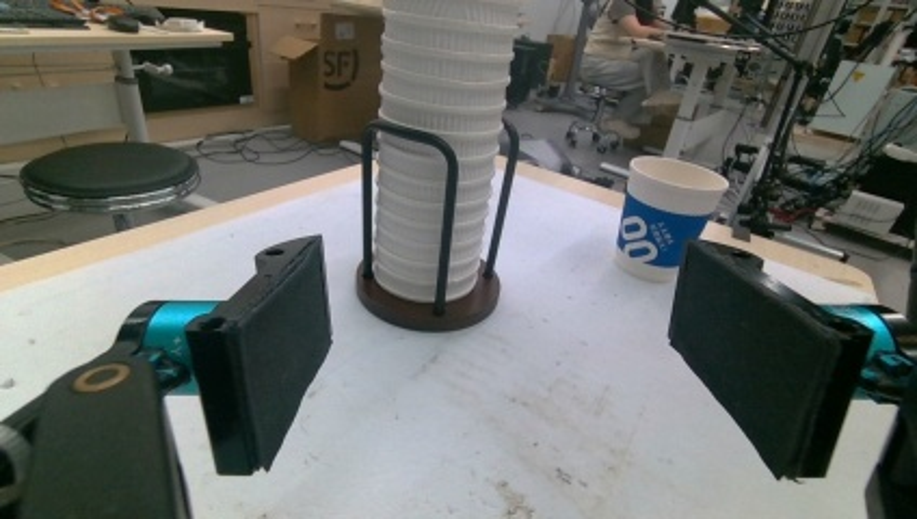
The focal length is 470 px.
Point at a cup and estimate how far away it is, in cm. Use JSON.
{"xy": [675, 189], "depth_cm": 35.8}
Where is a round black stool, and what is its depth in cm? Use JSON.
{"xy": [109, 178], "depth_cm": 95.4}
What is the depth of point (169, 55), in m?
2.221
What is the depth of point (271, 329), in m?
0.076
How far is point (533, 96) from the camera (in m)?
3.833
